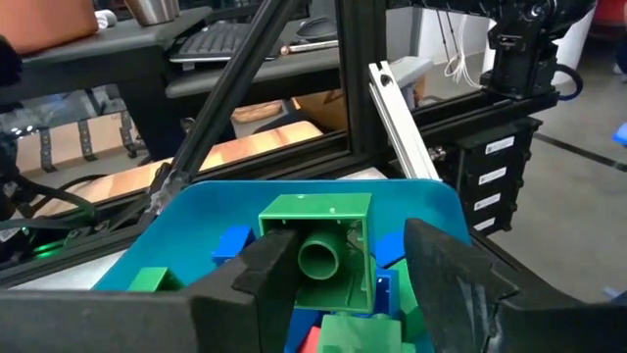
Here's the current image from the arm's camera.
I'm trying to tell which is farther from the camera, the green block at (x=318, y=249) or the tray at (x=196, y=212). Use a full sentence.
In this photo, of the green block at (x=318, y=249) and the tray at (x=196, y=212), the more distant one is the tray.
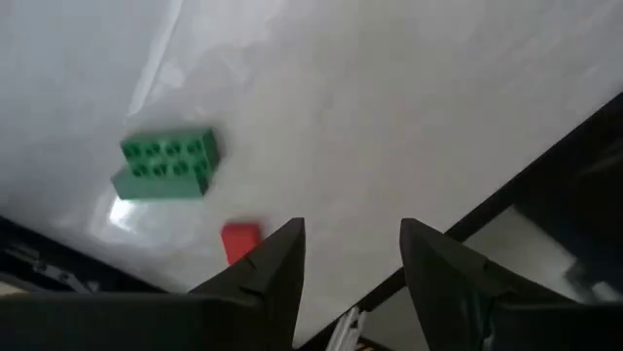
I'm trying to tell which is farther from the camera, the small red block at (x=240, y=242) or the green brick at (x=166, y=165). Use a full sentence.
In this photo, of the small red block at (x=240, y=242) and the green brick at (x=166, y=165), the more distant one is the small red block.
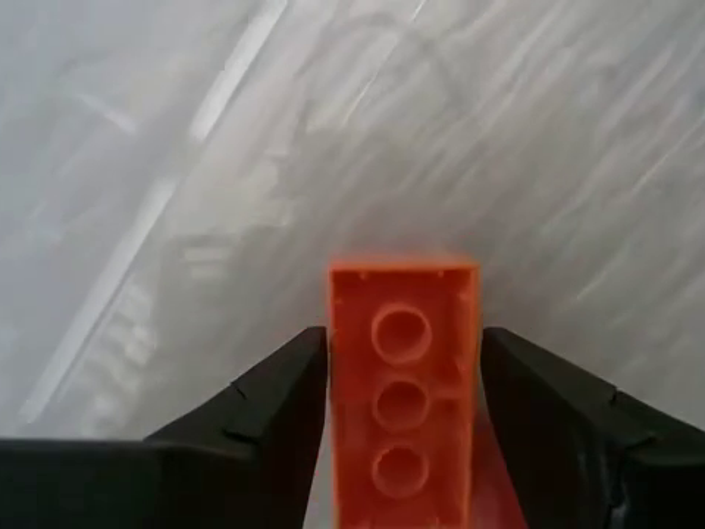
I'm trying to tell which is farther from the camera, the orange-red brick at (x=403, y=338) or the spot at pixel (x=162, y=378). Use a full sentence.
In this photo, of the orange-red brick at (x=403, y=338) and the spot at pixel (x=162, y=378), the more distant one is the spot at pixel (x=162, y=378).
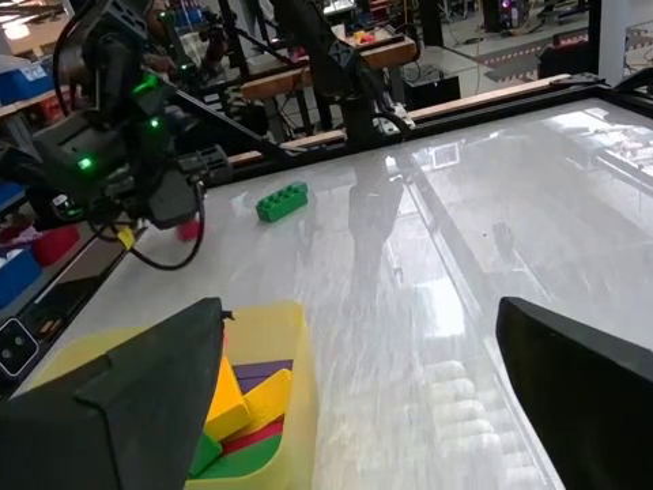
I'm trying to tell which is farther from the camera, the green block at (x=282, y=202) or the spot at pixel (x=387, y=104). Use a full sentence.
In this photo, of the green block at (x=282, y=202) and the spot at pixel (x=387, y=104), the more distant one is the spot at pixel (x=387, y=104).
